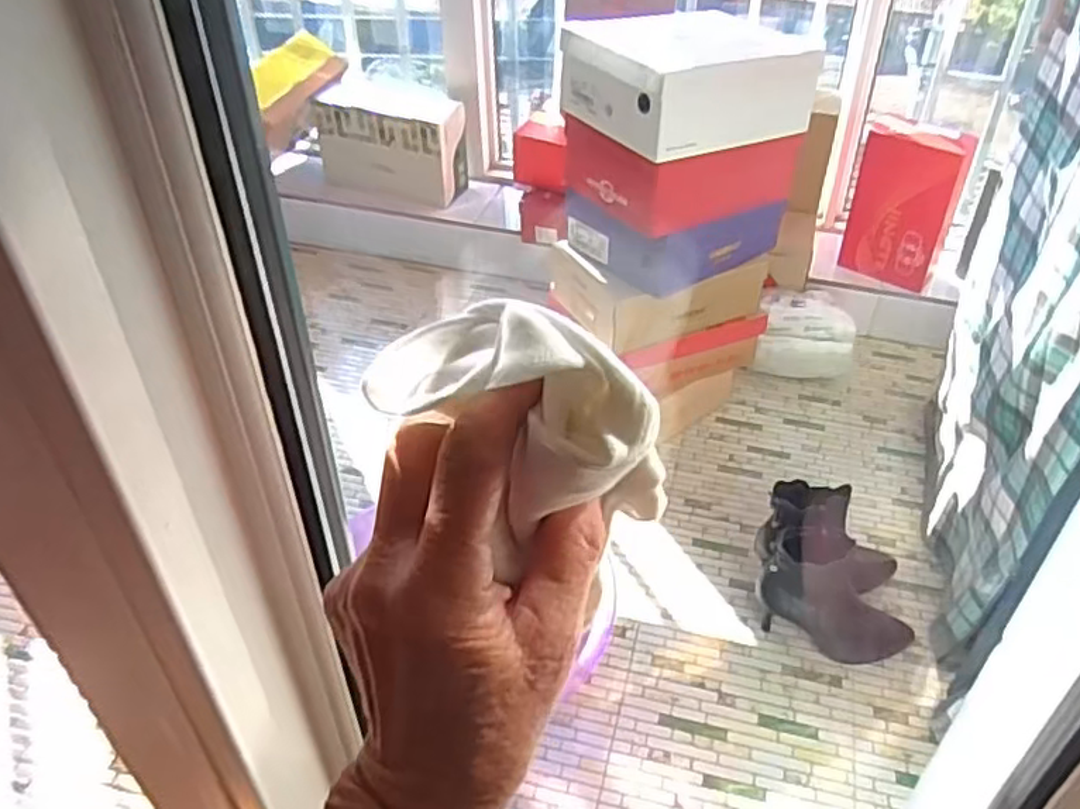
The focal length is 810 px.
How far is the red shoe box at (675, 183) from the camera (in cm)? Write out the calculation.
Opposite edges: (566, 171), (791, 189)
True size ≈ 35.6 cm
Size in the image = √((791 − 566)² + (189 − 171)²) = 226 px
Depth = focal length × true size / size in the image = 810 × 35.6 / 226 = 127.6 cm
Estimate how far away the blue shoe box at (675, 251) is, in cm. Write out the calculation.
Opposite edges: (566, 239), (773, 249)
True size ≈ 34.7 cm
Size in the image = √((773 − 566)² + (249 − 239)²) = 207 px
Depth = focal length × true size / size in the image = 810 × 34.7 / 207 = 135.8 cm
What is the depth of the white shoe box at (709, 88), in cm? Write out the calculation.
Opposite edges: (561, 89), (822, 69)
True size ≈ 38.5 cm
Size in the image = √((822 − 561)² + (89 − 69)²) = 262 px
Depth = focal length × true size / size in the image = 810 × 38.5 / 262 = 119.0 cm
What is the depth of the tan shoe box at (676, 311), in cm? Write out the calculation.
Opposite edges: (549, 291), (761, 306)
True size ≈ 36.8 cm
Size in the image = √((761 − 549)² + (306 − 291)²) = 213 px
Depth = focal length × true size / size in the image = 810 × 36.8 / 213 = 139.9 cm
